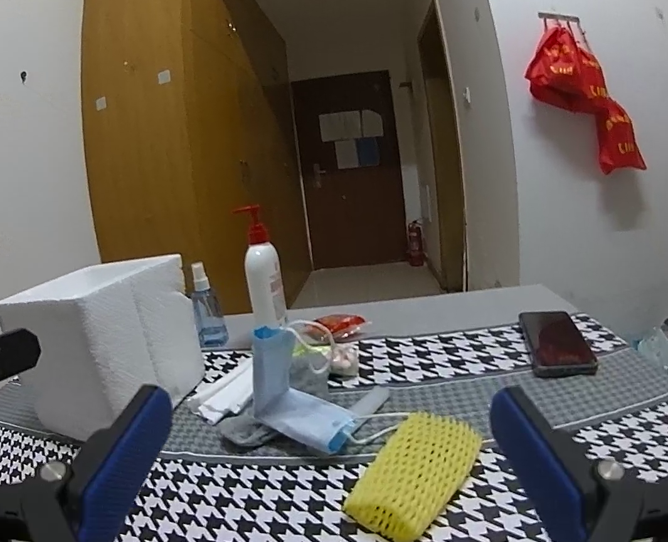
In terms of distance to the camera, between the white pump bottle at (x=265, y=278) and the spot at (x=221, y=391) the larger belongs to the white pump bottle at (x=265, y=278).
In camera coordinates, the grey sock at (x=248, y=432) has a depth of 0.320 metres.
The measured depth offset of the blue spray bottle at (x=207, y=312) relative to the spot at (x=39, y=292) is 0.192 metres.
